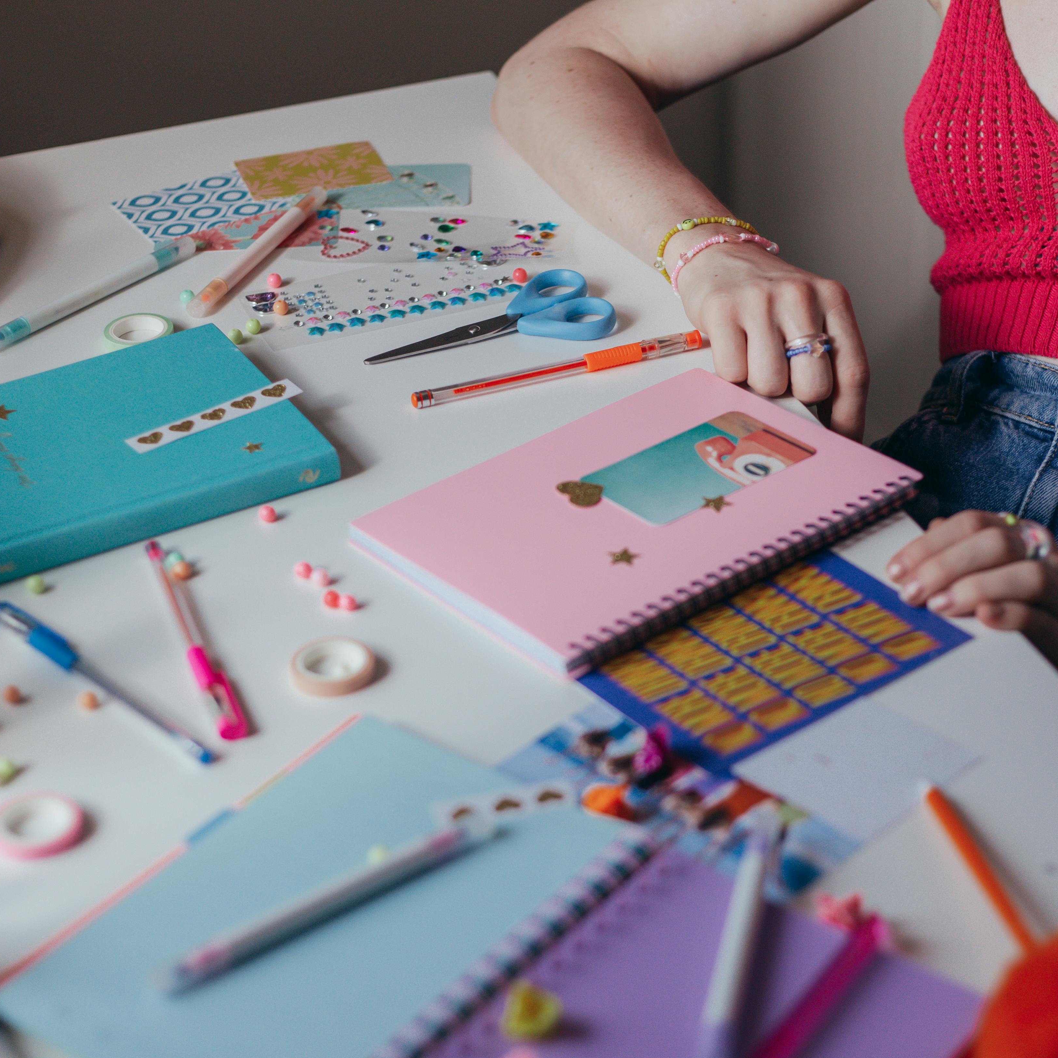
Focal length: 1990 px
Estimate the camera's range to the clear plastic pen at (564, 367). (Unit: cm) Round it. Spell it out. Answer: Ninety-one centimetres.
